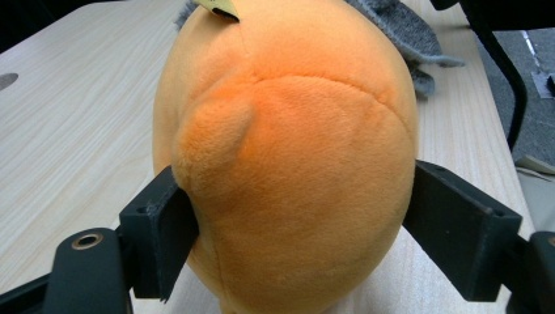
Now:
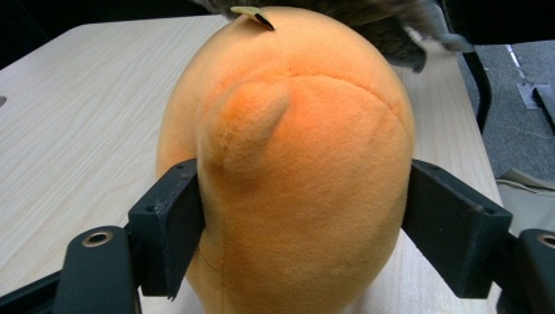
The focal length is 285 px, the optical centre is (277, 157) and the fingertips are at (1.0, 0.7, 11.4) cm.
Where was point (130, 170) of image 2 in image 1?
[141, 146]
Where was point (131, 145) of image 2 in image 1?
[142, 121]
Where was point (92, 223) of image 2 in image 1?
[96, 205]
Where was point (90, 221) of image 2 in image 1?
[95, 203]
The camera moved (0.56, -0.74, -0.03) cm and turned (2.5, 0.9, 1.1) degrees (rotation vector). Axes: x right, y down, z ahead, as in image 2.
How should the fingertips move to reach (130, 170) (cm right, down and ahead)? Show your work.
Match in image 1: (141, 146)
Lens distortion: small
With the camera's turn undone = (141, 146) rotated by (-2.5, -0.9, -1.1) degrees = (135, 161)
Parallax in y = 161 − 170 = -9 px, too small to triangulate
Depth ≈ 22.4 cm
Right of the camera ≈ -11.7 cm
Down from the camera ≈ 1.1 cm
From the fingertips = (right, down, depth) − fingertips = (-11.7, 1.1, 22.4) − (1.0, 0.7, 11.4) = (-12.7, 0.4, 11.0) cm
Between the fingers? no
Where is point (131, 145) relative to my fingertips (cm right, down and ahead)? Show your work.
Match in image 1: (142, 121)
Lens distortion: small
With the camera's turn undone = (142, 121) rotated by (-2.5, -0.9, -1.1) degrees = (137, 136)
Parallax in y = 136 − 145 = -9 px, too small to triangulate
Depth ≈ 24.6 cm
Right of the camera = (x − centre x) × depth ÷ focal length = (131 − 277) × 24.6 ÷ 285 = -12.6 cm
Down from the camera = (y − centre y) × depth ÷ focal length = (145 − 157) × 24.6 ÷ 285 = -1.0 cm
From the fingertips = (right, down, depth) − fingertips = (-12.6, -1.0, 24.6) − (1.0, 0.7, 11.4) = (-13.6, -1.7, 13.2) cm
Between the fingers? no
